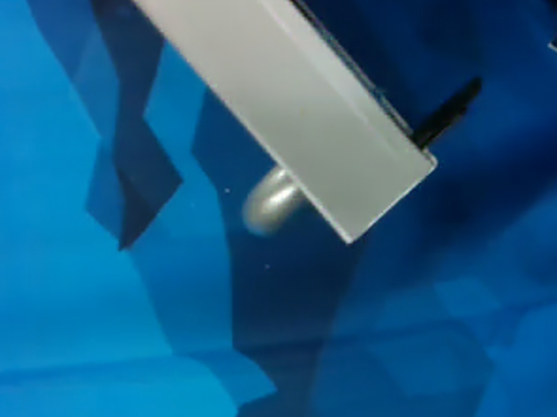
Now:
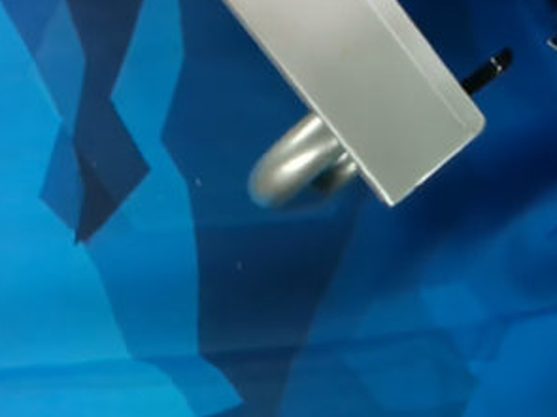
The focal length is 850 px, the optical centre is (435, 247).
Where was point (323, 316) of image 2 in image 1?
[347, 310]
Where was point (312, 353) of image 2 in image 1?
[338, 345]
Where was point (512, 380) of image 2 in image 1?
[528, 366]
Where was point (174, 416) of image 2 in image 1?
[213, 406]
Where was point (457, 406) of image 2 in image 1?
[476, 392]
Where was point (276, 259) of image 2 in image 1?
[301, 258]
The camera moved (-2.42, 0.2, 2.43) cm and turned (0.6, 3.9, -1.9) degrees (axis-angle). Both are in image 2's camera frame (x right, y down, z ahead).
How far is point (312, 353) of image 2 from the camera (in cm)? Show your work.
Same point in image 1: (338, 345)
Lens distortion: small
With the camera's turn undone = (338, 345) rotated by (-0.6, -3.9, 1.9) degrees = (275, 351)
Shift in x = 275 - 312 = -37 px
Pixels from centre = 275 - 435 = -160 px
Depth = (focal length * move right - pixels from centre * move ahead) / shift = (850 * (-2.42) - (-160) * 2.43) / (-37) = (-2057 - (-388.8)) / (-37) = -1668.2 / (-37) = 45.1 cm
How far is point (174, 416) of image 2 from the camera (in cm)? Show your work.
Same point in image 1: (213, 406)
Lens distortion: small
With the camera's turn undone = (213, 406) rotated by (-0.6, -3.9, 1.9) degrees = (144, 410)
Shift in x = 144 - 174 = -30 px
Pixels from centre = 144 - 435 = -291 px
Depth = (focal length * move right - pixels from centre * move ahead) / shift = (850 * (-2.42) - (-291) * 2.43) / (-30) = (-2057 - (-707.13)) / (-30) = -1349.87 / (-30) = 45.0 cm
